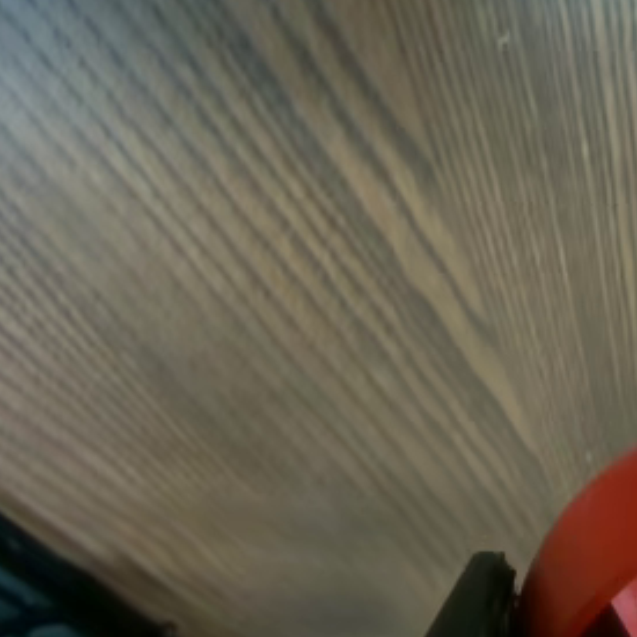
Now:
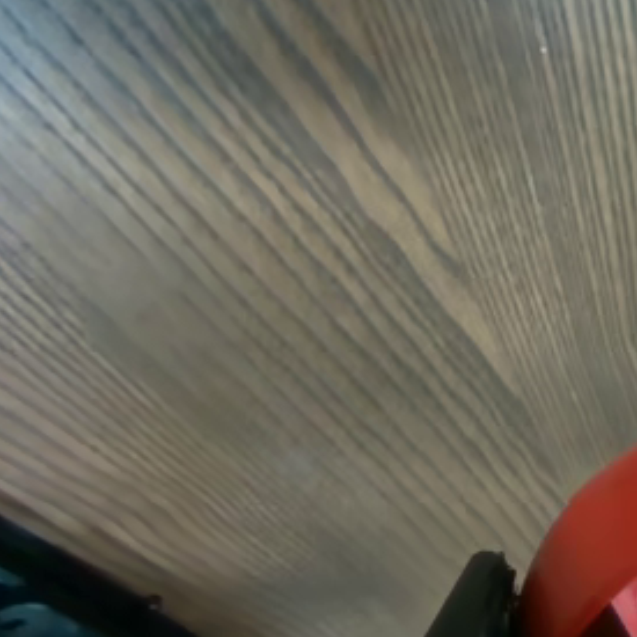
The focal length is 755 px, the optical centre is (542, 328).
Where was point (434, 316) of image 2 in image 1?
[462, 375]
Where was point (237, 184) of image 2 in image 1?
[294, 249]
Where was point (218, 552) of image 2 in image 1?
[235, 584]
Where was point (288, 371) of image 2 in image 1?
[321, 419]
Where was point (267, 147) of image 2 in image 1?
[325, 218]
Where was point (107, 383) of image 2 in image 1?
[152, 421]
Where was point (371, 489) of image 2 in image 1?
[387, 532]
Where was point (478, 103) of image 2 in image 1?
[520, 188]
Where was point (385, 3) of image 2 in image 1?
[445, 100]
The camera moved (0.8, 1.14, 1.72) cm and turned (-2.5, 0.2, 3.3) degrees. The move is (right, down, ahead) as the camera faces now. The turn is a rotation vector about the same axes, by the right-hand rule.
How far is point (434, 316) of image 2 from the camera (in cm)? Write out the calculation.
Match in image 1: (462, 375)
Lens distortion: small
Corrected for the turn = (462, 375) rotated by (2.5, -0.2, -3.3) degrees = (461, 347)
Shift in y = 347 - 316 = 31 px
Pixels from centre = 347 - 328 = 19 px
Depth = (focal length * move down - pixels from centre * move ahead) / shift = (755 * 1.14 - 19 * 1.72) / 31 = (860.7 - 32.68) / 31 = 828.02 / 31 = 26.7 cm
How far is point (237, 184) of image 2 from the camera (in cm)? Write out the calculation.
Match in image 1: (294, 249)
Lens distortion: small
Corrected for the turn = (294, 249) rotated by (2.5, -0.2, -3.3) degrees = (285, 230)
Shift in x = 285 - 237 = 48 px
Pixels from centre = 285 - 542 = -257 px
Depth = (focal length * move right - pixels from centre * move ahead) / shift = (755 * 0.8 - (-257) * 1.72) / 48 = (604 - (-442.04)) / 48 = 1046.04 / 48 = 21.8 cm
